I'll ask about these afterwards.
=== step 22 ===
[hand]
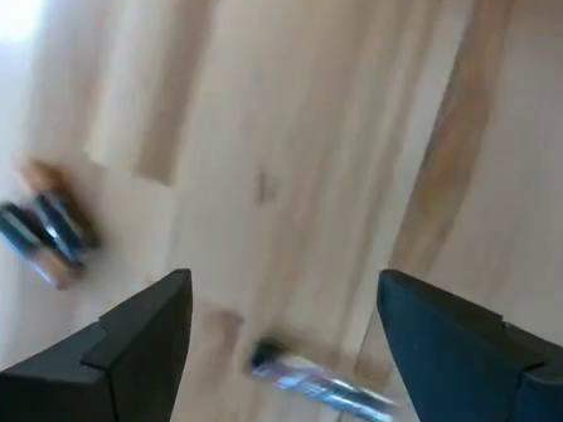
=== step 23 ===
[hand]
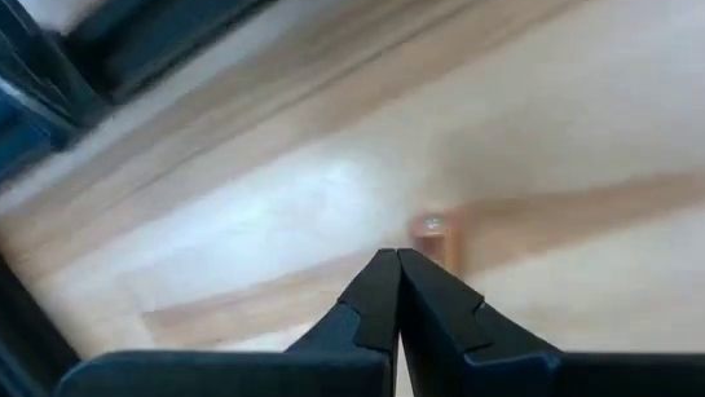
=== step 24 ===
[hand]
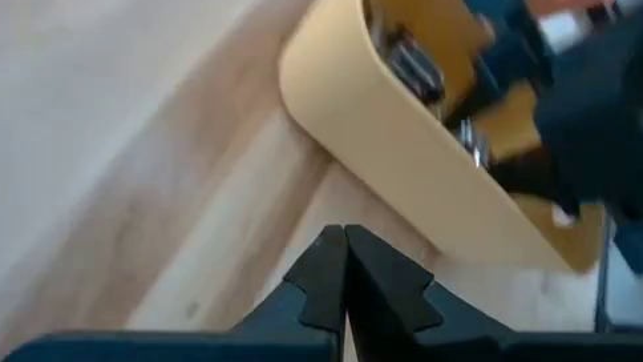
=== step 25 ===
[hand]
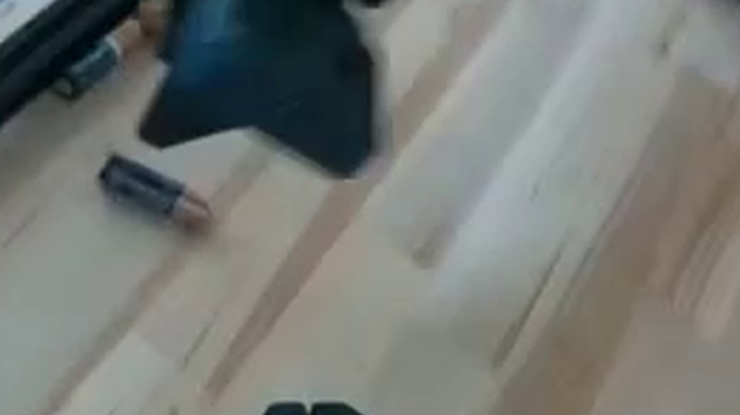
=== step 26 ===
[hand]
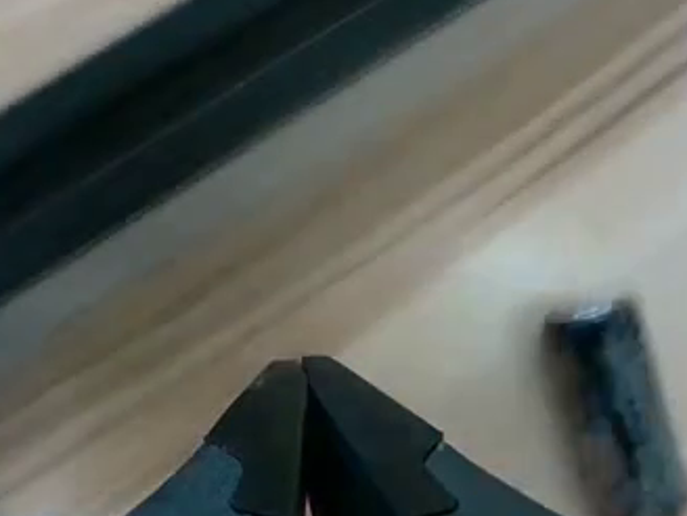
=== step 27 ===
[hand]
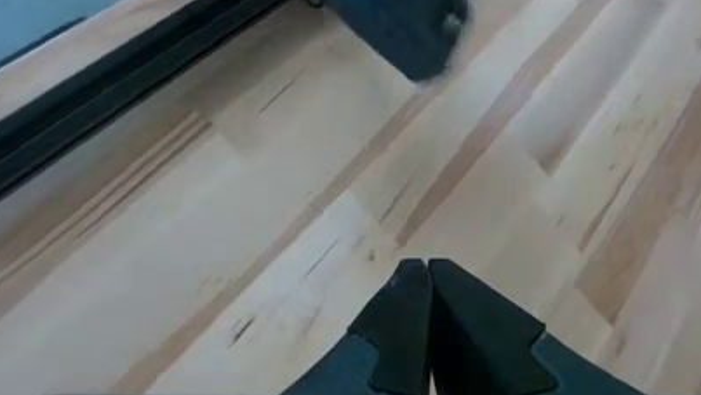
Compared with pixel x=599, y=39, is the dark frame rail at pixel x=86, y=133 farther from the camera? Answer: No.
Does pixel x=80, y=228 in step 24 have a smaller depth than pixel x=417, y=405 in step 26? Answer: No.
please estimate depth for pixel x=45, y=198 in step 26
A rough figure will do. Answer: 9cm.
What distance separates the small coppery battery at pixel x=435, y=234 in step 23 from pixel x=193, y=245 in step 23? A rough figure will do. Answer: 9cm.
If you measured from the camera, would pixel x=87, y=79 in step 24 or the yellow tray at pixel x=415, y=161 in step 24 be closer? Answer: Pixel x=87, y=79 in step 24.
